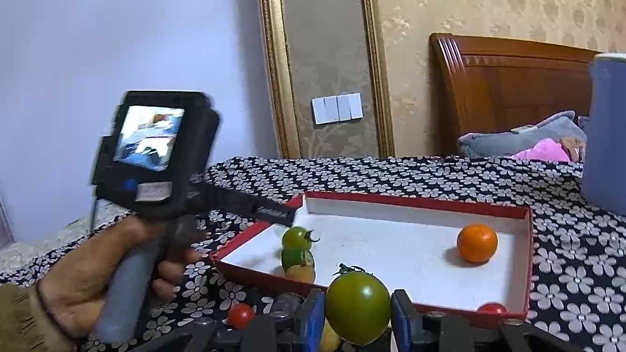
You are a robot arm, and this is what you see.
The orange — how wide is it in reality? A rough figure will do. Tell me briefly.
=> 4 centimetres wide.
Find which of the orange and the large green tomato located at 358,308 lies farther from the camera. Answer in a sentence.
=> The orange lies farther out.
Quick one: depth of the small green tomato located at 296,238? A rough figure will do. Answer in a sentence.
=> It's roughly 37 centimetres from the lens.
